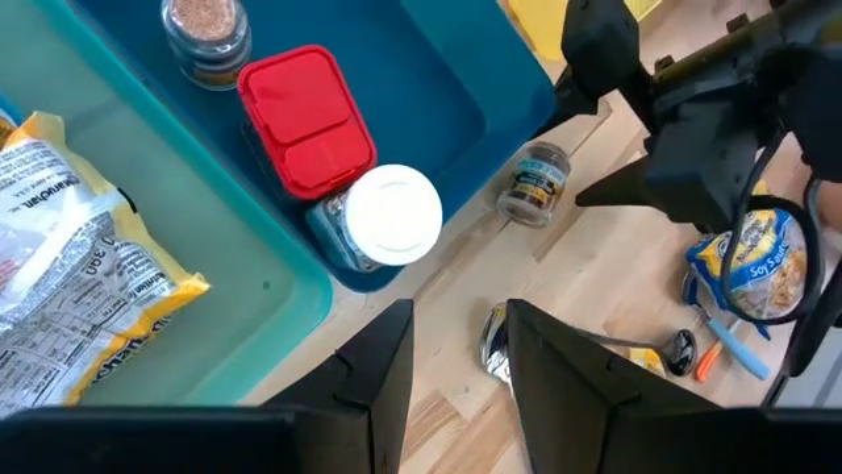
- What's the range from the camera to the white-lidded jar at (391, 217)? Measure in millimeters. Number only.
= 181
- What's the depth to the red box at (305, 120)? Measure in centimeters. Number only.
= 19.3
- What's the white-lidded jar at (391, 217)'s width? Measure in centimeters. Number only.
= 4.0
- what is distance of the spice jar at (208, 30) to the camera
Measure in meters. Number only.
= 0.200
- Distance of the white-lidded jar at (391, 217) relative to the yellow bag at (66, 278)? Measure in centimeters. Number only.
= 14.3
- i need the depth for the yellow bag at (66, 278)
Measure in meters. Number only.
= 0.182
